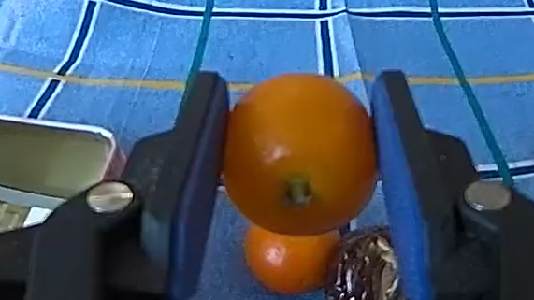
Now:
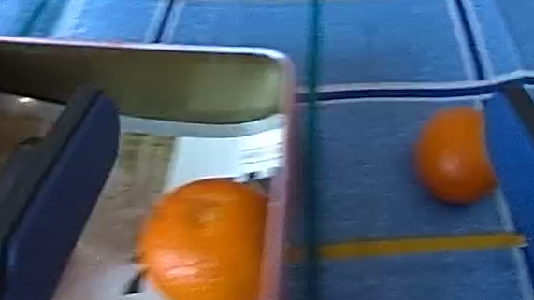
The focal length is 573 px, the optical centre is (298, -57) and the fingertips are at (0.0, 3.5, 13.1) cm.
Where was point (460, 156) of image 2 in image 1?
[285, 248]
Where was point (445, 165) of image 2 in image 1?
[269, 255]
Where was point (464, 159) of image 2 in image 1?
[289, 251]
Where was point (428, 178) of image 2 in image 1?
[254, 266]
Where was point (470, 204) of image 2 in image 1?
[296, 296]
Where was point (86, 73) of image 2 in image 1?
out of view
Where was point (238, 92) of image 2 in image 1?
[87, 171]
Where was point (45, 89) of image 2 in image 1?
out of view
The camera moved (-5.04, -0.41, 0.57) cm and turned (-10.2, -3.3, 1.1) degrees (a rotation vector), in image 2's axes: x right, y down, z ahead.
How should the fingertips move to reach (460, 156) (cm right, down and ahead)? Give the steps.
Match in image 1: (285, 248)
Lens distortion: too large to triangulate
Depth ≈ 18.5 cm
Right of the camera ≈ 5.7 cm
Down from the camera ≈ 7.5 cm
Offset = (right, down, depth) - fingertips = (5.7, 7.5, 18.5) - (0.0, 3.5, 13.1) = (5.7, 4.0, 5.4) cm
Between the fingers? no
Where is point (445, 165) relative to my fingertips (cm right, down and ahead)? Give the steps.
Match in image 1: (269, 255)
Lens distortion: too large to triangulate
Depth ≈ 18.5 cm
Right of the camera ≈ 5.2 cm
Down from the camera ≈ 7.8 cm
Offset = (right, down, depth) - fingertips = (5.2, 7.8, 18.5) - (0.0, 3.5, 13.1) = (5.2, 4.3, 5.4) cm
Between the fingers? no
